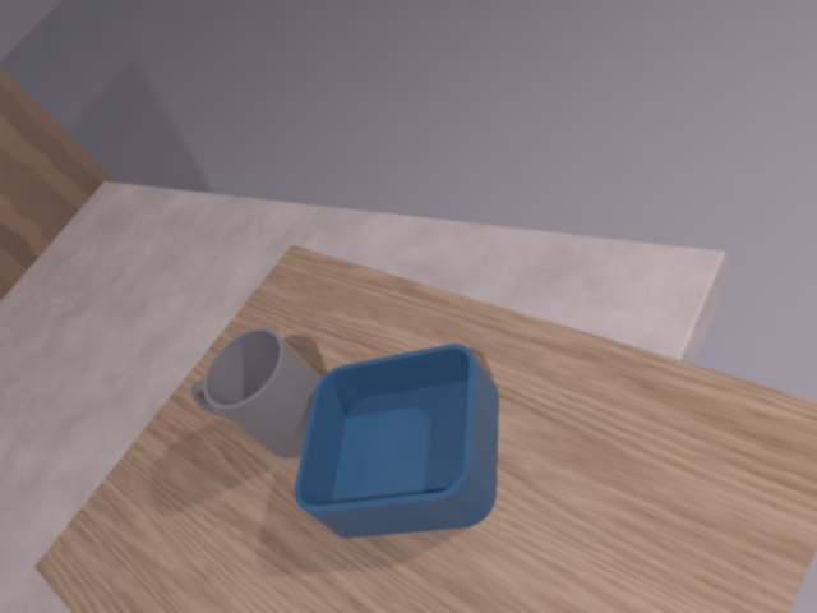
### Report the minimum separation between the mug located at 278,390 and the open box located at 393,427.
~0.9 centimetres

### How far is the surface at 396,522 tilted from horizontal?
~90 degrees

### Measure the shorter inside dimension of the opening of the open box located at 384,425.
~11.0 centimetres

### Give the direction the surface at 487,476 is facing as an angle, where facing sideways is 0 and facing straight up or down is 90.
~0 degrees

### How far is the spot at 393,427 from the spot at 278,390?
~9.2 centimetres

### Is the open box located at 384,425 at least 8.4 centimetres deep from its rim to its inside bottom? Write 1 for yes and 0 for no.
0

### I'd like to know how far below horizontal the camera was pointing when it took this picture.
~43 degrees

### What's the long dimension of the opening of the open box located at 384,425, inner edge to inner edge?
~12.4 centimetres

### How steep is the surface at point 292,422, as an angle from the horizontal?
~90 degrees

